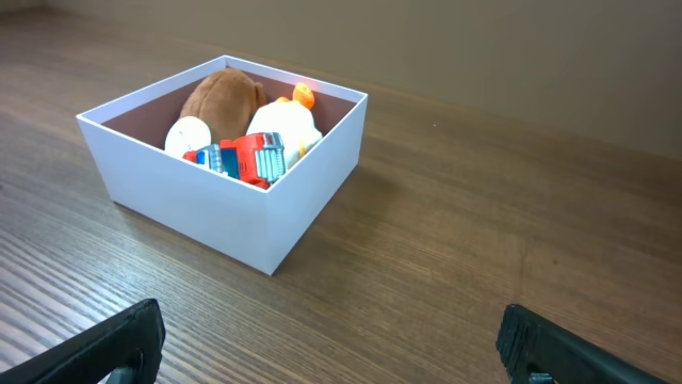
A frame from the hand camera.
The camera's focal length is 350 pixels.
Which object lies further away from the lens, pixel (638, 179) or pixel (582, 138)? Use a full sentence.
Between pixel (638, 179) and pixel (582, 138), the one lying at greater depth is pixel (582, 138).
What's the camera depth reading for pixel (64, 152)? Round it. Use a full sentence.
From the lens, pixel (64, 152) is about 0.39 metres away.
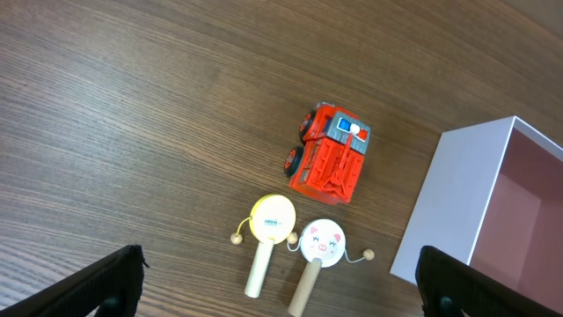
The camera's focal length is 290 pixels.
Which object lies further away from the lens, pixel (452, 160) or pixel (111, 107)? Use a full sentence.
Between pixel (452, 160) and pixel (111, 107), the one lying at greater depth is pixel (452, 160).
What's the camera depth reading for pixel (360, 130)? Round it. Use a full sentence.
From the lens, pixel (360, 130) is about 0.26 metres away.
